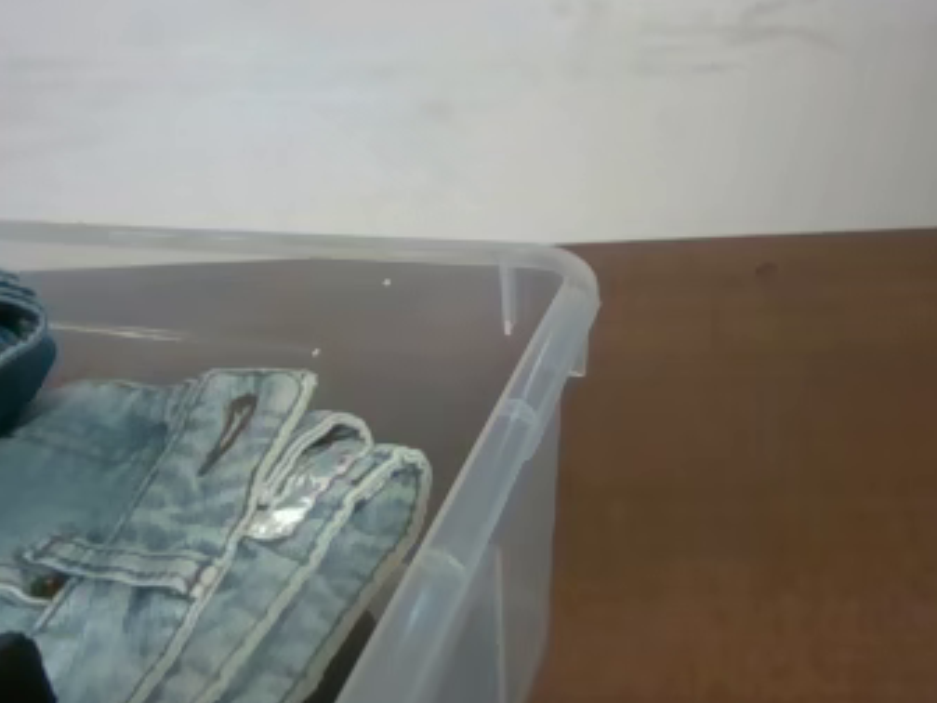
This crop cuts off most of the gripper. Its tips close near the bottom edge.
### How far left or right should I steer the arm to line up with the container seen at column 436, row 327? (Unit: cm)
left 1.8 cm

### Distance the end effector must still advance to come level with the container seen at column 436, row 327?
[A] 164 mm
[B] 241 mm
[B]

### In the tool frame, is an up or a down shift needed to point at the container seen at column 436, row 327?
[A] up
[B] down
[B]

